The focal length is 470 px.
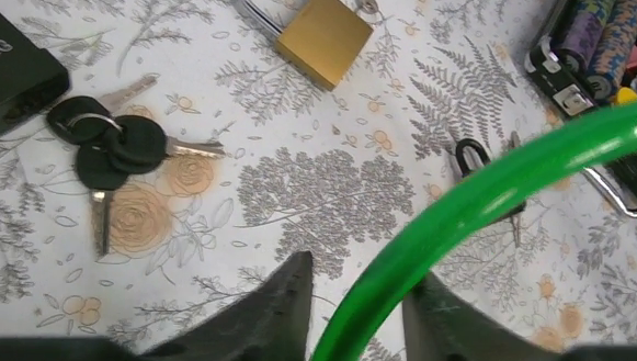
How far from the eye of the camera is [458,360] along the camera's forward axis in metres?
0.065

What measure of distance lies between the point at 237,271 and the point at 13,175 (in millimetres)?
121

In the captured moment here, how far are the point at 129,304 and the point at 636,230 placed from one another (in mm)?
478

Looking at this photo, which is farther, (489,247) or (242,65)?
(489,247)

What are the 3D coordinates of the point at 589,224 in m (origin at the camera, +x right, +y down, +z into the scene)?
(0.260, 0.042, 0.428)

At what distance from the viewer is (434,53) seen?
403 millimetres

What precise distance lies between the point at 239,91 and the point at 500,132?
0.234 meters

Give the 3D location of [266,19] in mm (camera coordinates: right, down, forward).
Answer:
(-34, -107, 324)

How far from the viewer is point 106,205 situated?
0.841 feet

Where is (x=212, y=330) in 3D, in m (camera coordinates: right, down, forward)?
(-0.019, 0.027, 0.086)

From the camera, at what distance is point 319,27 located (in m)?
0.335

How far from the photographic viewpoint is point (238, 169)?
296 millimetres

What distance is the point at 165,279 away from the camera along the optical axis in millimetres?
260

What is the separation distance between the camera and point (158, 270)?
0.852ft

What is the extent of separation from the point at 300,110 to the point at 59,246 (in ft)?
0.541

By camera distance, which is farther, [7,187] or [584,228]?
[584,228]

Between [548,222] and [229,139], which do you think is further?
[548,222]

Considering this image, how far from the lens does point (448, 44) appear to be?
41.3cm

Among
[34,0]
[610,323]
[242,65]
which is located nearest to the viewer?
[34,0]

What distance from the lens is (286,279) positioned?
0.116 metres

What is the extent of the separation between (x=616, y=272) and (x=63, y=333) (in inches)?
17.89

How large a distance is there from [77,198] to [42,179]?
0.018 meters

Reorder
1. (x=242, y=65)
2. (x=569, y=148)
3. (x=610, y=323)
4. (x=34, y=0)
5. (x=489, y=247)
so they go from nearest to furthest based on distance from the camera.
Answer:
(x=569, y=148) < (x=34, y=0) < (x=242, y=65) < (x=489, y=247) < (x=610, y=323)
